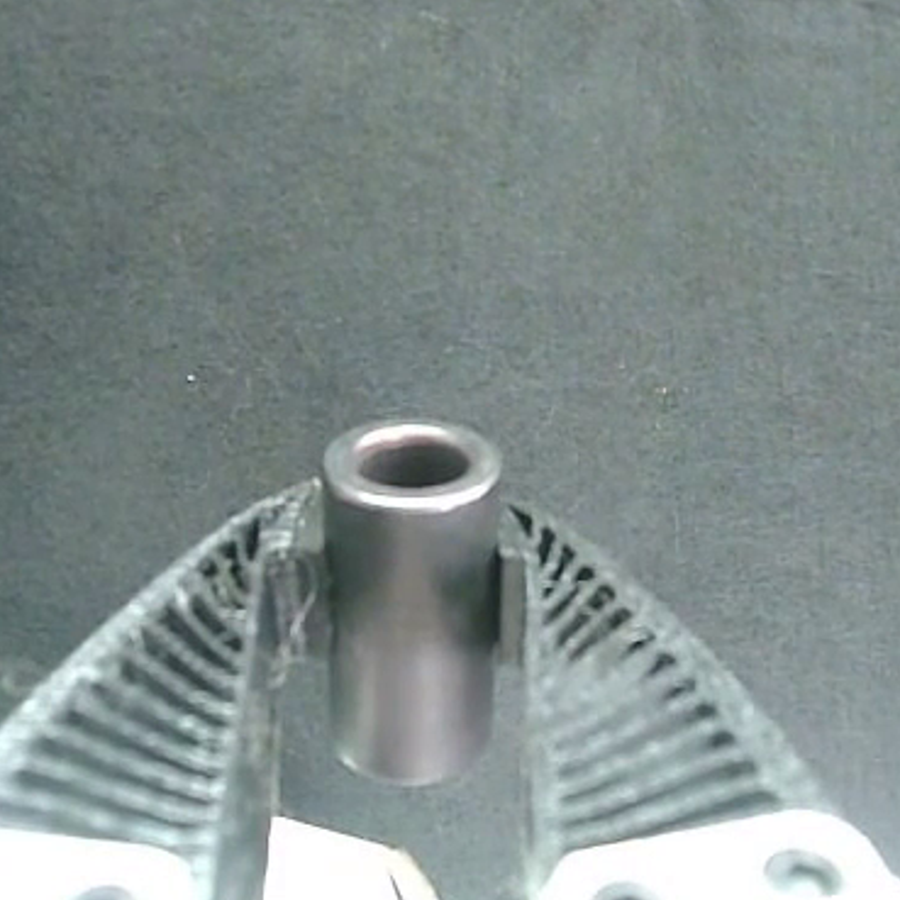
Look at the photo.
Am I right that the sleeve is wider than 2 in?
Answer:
no
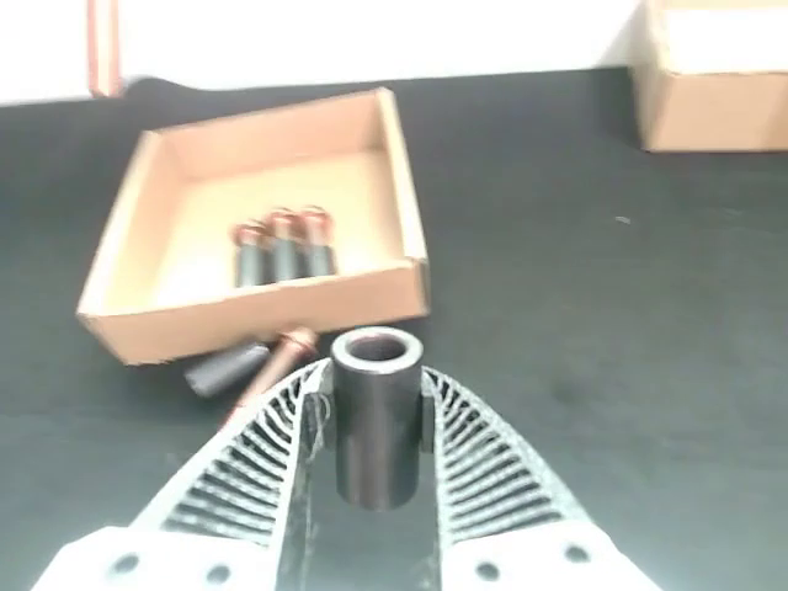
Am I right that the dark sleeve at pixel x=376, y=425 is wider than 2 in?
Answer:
no
